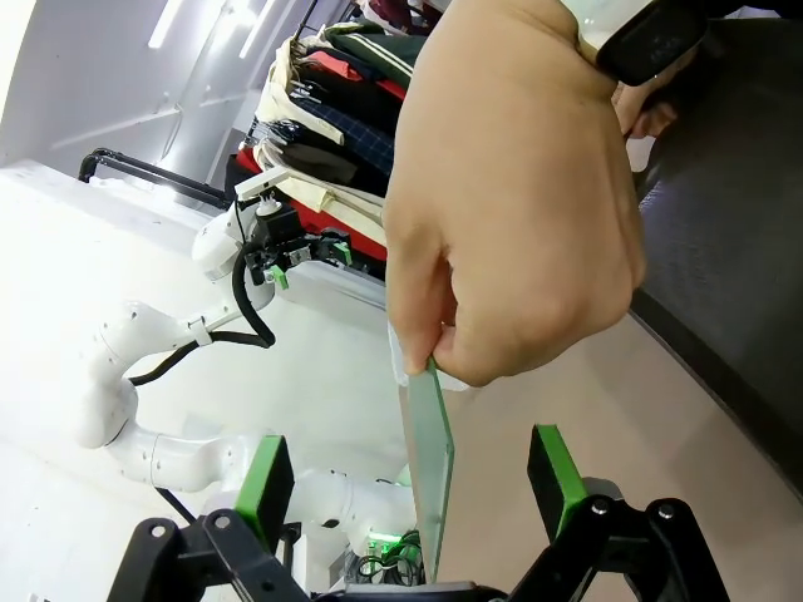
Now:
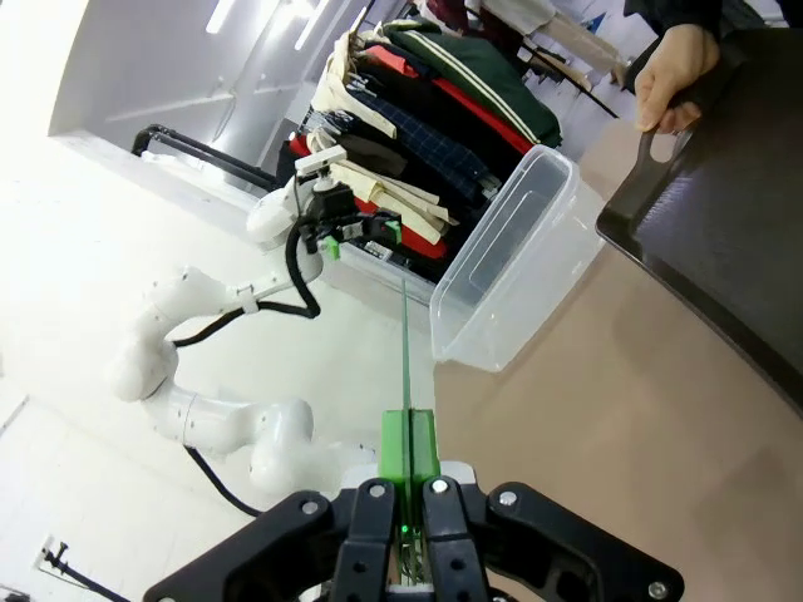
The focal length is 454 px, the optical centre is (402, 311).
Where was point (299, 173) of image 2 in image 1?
[240, 198]
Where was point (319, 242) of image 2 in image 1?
[265, 272]
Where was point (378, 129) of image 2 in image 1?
[325, 136]
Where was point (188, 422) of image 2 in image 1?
[154, 463]
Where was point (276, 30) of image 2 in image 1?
[219, 40]
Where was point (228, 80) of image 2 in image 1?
[174, 95]
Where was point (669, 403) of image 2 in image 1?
[647, 428]
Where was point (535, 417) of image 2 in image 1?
[506, 440]
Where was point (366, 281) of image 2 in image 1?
[325, 292]
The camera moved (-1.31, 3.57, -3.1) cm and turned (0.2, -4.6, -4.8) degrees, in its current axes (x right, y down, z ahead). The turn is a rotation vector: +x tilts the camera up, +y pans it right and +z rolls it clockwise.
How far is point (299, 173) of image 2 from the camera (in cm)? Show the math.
Match in image 1: (240, 198)
Lens distortion: too large to triangulate
Depth by eye ≈ 64.6 cm
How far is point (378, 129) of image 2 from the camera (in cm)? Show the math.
Match in image 1: (325, 136)
Lens distortion: too large to triangulate
Depth by eye ≈ 164.8 cm
